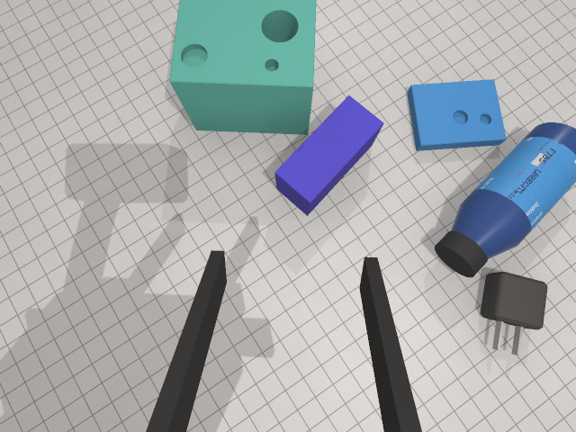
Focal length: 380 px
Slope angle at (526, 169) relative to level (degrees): 28
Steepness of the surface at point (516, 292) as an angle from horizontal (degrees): 0
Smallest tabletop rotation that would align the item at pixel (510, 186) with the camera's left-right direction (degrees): 44
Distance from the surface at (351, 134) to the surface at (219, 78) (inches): 4
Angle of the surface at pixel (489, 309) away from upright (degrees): 0
